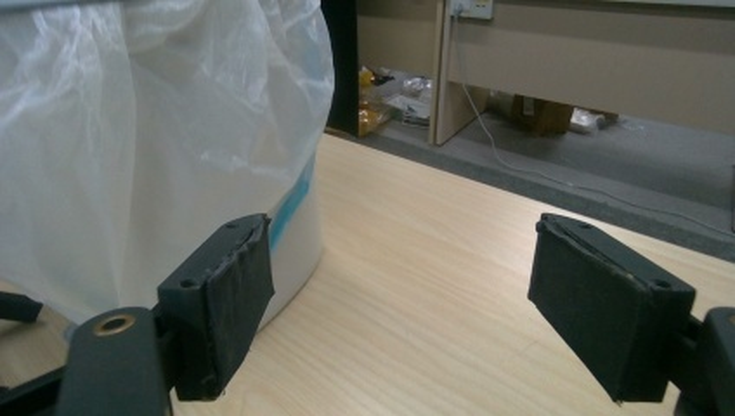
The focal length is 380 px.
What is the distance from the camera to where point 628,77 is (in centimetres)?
121.0

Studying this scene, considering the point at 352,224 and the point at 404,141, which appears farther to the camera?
the point at 404,141

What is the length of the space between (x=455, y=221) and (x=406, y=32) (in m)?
1.419

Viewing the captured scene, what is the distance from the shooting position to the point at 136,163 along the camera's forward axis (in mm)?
174

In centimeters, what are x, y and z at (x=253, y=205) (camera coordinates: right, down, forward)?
(-6.6, -0.2, 22.1)

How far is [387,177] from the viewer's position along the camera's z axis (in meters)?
0.476

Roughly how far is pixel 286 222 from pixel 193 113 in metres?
0.113

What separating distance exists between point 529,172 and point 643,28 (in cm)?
61.8

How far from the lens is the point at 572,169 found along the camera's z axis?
1590 mm

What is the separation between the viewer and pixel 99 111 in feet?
0.477

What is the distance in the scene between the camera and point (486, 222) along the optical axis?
1.316ft

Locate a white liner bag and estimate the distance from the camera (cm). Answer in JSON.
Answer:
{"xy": [148, 130], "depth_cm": 17.1}

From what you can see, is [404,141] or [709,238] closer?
[709,238]

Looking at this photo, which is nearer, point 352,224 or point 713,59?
point 352,224

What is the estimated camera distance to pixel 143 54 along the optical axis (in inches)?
6.17

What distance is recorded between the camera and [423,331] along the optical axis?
0.992 ft

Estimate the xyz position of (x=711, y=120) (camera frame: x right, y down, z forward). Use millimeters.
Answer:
(1056, -271, 1143)

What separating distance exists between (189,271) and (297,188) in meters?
0.199
